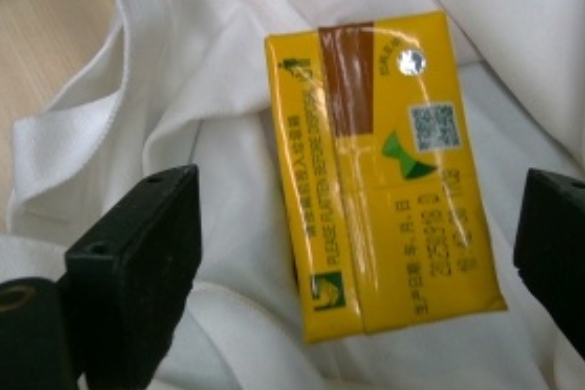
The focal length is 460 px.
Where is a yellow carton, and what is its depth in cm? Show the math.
Pixel: (391, 235)
Opposite edges: (359, 23), (406, 326)
Span in the image = √((406 − 359)² + (326 − 23)²) = 307 px
True span ≈ 6.2 cm
Depth = focal length × true span ÷ span in the image = 460 × 6.2 ÷ 307 = 9.3 cm
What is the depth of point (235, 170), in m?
0.179
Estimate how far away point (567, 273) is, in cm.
8.1
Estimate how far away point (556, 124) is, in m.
0.195
